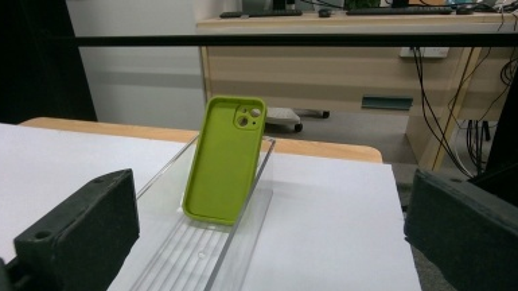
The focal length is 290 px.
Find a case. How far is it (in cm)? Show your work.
Location: (226, 160)
Edge pixels: (210, 221), (241, 97)
Size in pixels = sqrt((241 - 210)^2 + (221 - 97)^2) = 128 px
Physical size: about 15.3 cm
Depth = focal length * physical size / size in pixels = 290 * 15.3 / 128 = 34.7 cm
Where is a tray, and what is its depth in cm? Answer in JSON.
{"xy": [193, 270], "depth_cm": 27.1}
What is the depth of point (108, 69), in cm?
169.0
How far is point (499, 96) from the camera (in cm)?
119.6
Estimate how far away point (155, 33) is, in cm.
147.7
